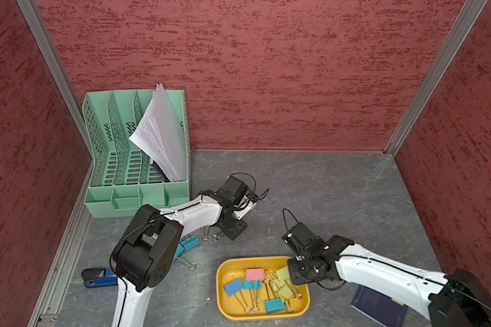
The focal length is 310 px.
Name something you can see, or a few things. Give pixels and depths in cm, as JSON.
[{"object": "white paper stack", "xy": [161, 129], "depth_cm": 95.0}]
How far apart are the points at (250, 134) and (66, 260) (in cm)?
77.2
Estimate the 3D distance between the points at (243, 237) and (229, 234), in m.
0.10
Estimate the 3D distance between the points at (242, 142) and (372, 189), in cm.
51.7
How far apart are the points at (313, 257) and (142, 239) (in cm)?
35.0
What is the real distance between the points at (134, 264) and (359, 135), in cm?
100.4
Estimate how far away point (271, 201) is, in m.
1.08
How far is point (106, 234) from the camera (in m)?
1.00
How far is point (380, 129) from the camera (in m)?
1.19
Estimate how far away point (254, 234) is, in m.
1.00
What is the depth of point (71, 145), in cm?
109.8
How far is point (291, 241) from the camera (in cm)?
71.4
